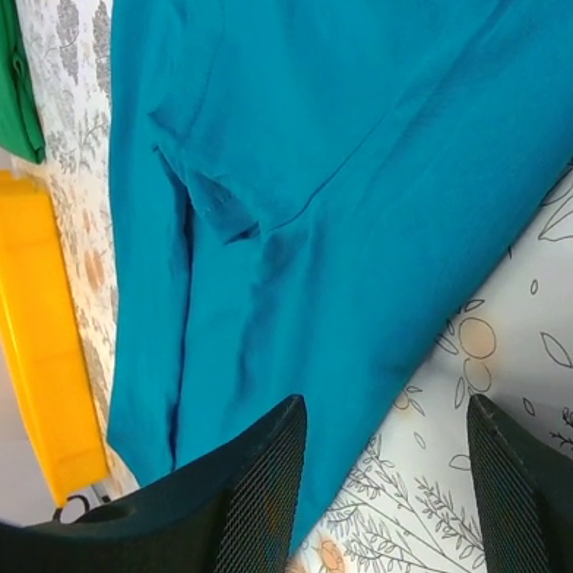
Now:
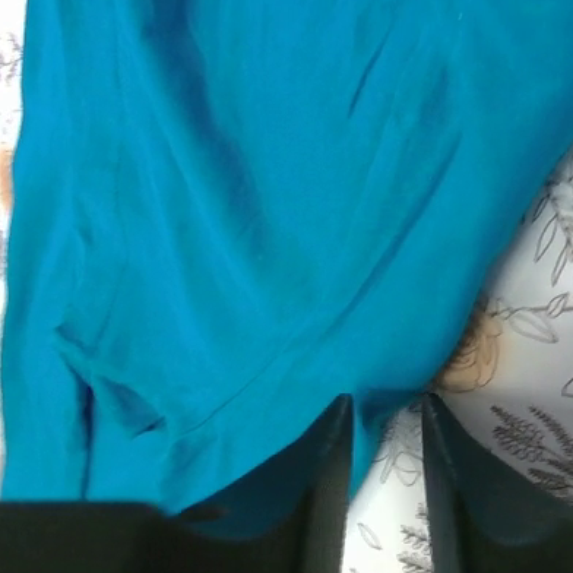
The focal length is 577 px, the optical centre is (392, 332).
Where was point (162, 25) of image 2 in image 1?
out of view
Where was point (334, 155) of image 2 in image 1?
out of view
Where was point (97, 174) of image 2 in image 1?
out of view
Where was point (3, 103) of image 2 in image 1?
out of view
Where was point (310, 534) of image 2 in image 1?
on the gripper
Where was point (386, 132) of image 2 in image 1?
out of view
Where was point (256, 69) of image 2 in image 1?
out of view
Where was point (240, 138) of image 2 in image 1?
out of view
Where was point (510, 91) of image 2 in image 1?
out of view
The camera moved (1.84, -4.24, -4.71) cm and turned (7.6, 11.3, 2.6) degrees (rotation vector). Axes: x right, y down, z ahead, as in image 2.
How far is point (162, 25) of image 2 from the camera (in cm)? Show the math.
In image 1: out of view, so can't triangulate
Depth by eye ≈ 18.1 cm
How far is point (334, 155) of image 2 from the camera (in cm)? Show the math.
In image 1: out of view, so can't triangulate
Depth by eye ≈ 15.7 cm
